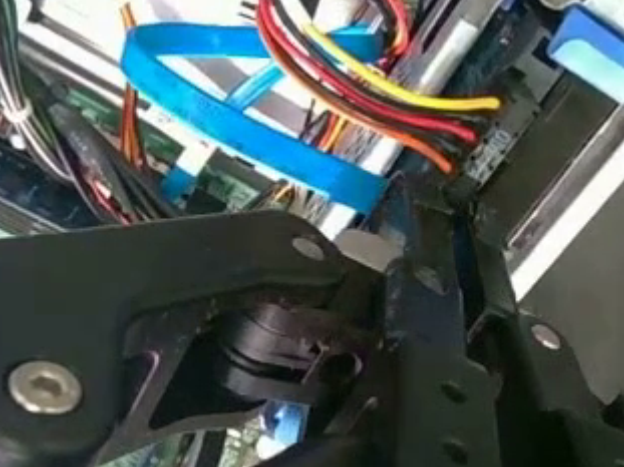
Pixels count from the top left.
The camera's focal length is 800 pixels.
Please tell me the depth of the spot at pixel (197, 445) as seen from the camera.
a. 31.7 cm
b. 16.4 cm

a

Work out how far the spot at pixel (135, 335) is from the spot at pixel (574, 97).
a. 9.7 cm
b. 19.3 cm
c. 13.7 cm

a

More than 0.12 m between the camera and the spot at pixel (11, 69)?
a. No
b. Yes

b

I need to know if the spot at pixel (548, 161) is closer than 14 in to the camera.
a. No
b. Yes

b

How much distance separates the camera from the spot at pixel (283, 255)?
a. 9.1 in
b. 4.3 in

b

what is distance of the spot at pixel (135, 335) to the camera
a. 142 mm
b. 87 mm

b

